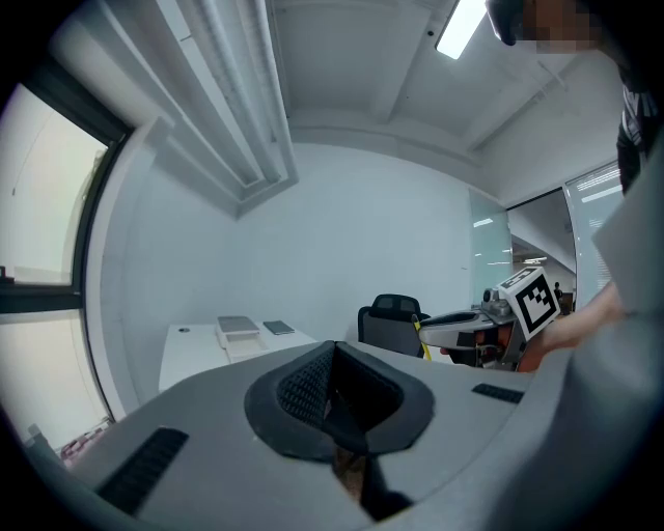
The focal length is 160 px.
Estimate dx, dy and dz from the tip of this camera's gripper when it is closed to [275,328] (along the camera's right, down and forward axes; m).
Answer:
(-0.403, 0.384, 0.893)

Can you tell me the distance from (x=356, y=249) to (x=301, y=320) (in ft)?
2.498

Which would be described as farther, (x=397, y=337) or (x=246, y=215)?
(x=246, y=215)

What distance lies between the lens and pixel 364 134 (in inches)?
60.96

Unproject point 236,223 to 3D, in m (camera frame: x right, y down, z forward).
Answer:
(-0.895, -0.386, 1.292)

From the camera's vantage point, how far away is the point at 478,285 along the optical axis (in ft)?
4.416

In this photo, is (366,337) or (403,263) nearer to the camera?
(366,337)

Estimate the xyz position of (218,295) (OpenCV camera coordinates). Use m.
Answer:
(-0.966, 0.254, 1.143)

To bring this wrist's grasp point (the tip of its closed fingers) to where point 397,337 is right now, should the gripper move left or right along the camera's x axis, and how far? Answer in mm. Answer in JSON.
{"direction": "right", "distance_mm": 447}

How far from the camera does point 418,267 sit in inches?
52.35

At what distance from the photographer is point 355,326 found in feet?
4.150

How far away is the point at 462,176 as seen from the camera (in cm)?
156.7

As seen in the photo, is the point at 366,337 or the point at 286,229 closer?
the point at 366,337

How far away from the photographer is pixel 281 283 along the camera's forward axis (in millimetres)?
1269

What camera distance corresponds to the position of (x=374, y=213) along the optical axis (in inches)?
53.22

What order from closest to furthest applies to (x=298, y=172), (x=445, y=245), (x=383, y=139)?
1. (x=298, y=172)
2. (x=445, y=245)
3. (x=383, y=139)

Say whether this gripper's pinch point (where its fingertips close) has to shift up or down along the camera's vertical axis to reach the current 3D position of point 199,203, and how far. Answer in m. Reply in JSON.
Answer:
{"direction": "up", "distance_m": 0.462}

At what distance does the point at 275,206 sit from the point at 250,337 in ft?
3.577

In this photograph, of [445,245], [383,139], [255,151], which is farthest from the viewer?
[383,139]

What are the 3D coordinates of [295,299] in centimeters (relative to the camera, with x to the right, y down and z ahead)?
(-31.2, 28.4, 126.4)

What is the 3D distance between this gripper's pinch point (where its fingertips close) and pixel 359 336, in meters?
1.073

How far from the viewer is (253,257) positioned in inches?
50.23

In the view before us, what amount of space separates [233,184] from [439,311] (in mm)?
2221

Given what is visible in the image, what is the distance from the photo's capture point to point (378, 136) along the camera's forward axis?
155.7cm

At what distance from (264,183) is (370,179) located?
1030 millimetres

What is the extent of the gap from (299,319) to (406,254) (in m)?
1.094

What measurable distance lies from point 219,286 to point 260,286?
1.189 ft
